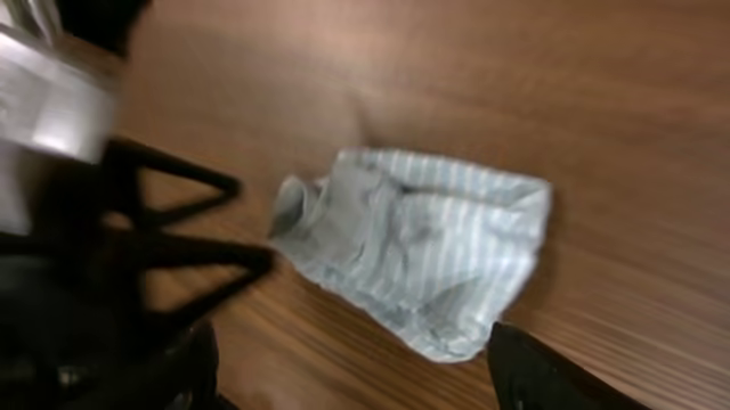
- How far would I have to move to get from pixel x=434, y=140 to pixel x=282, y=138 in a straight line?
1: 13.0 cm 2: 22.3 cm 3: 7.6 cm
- 1: 13.0 cm
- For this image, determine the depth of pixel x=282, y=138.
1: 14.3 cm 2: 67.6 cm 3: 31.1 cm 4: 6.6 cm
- 3: 31.1 cm
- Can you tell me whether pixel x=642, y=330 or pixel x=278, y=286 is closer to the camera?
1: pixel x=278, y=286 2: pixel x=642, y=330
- 2: pixel x=642, y=330
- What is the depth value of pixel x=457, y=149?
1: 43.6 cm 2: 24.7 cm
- 2: 24.7 cm
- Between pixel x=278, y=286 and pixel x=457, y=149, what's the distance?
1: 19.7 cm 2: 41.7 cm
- 1: 19.7 cm
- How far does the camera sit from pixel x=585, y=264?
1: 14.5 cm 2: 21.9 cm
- 2: 21.9 cm
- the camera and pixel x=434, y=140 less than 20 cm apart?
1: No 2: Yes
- 1: No
